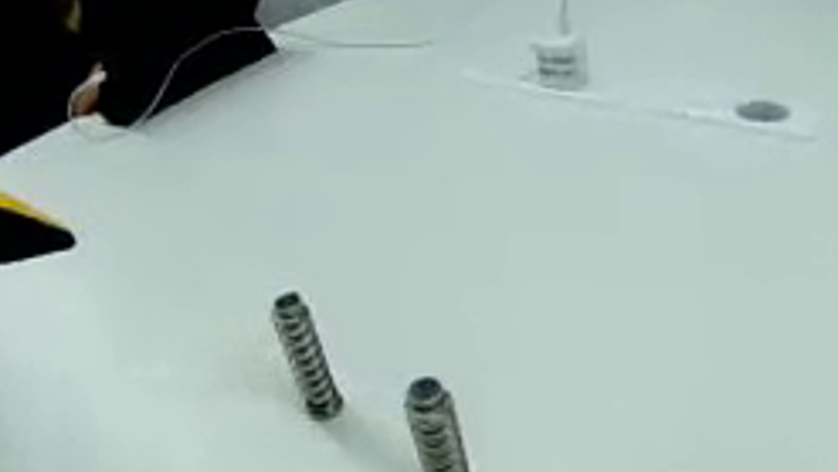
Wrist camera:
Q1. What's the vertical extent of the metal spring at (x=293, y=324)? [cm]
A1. around 5.6 centimeters

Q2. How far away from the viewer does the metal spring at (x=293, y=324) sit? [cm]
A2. around 26.5 centimeters

